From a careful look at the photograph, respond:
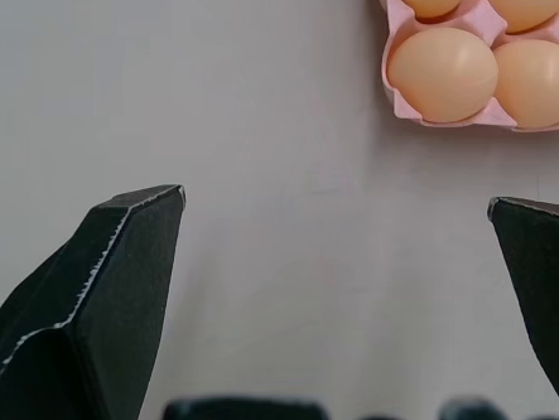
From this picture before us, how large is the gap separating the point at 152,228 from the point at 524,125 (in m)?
0.18

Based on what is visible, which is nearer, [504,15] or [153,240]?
[153,240]

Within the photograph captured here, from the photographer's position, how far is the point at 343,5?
0.773ft

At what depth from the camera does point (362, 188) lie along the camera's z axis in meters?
0.21

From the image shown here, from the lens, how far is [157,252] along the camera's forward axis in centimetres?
8.8

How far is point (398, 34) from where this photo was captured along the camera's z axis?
0.20 metres

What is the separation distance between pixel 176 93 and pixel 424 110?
0.10 metres

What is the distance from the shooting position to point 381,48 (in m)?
0.23

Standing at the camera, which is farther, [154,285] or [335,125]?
[335,125]

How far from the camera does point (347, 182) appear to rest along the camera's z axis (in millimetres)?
207

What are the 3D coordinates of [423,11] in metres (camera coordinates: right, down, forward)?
(0.062, -0.085, 0.206)

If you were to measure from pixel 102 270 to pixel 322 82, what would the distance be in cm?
17.2

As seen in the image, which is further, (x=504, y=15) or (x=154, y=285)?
(x=504, y=15)

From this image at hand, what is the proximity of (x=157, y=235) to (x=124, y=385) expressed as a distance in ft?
0.09

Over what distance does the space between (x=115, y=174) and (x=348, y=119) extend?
100 mm

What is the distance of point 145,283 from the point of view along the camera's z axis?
0.267 feet

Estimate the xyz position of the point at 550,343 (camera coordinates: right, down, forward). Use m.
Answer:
(0.045, 0.022, 0.081)

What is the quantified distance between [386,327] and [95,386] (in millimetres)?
144

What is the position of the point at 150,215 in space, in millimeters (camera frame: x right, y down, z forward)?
(-21, 1, 85)

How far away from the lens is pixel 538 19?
21.8cm

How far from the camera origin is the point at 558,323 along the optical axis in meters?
0.08
